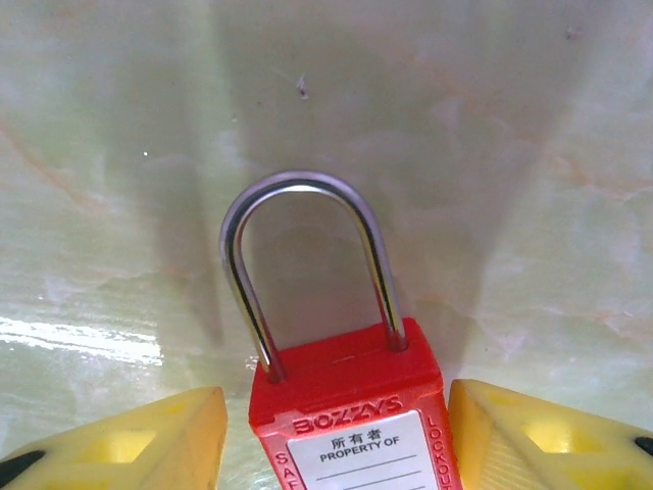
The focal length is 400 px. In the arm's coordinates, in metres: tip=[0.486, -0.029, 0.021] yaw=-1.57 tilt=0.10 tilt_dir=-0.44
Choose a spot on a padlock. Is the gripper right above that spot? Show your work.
Padlock: pixel (353, 393)
Where the gripper would land: (336, 401)
Offset right in the image ≈ 0.003 m
Offset up in the image ≈ 0.012 m
Image right, in the arm's axes = (cos(yaw), sin(yaw)) = (cos(-1.57), sin(-1.57)) = (0.001, -1.000)
Image up, in the arm's axes = (-sin(yaw), cos(yaw)) = (1.000, 0.001)
Move = offset right * image right + offset up * image up = 0.003 * (0.001, -1.000) + 0.012 * (1.000, 0.001) = (0.012, -0.003) m
New position = tip + move = (0.486, -0.029) + (0.012, -0.003) = (0.498, -0.032) m
Length of the move = sqrt(0.012^2 + (-0.003)^2) = 0.012 m
Lined up (within 0.02 m)? 0.012 < 0.02, so yes
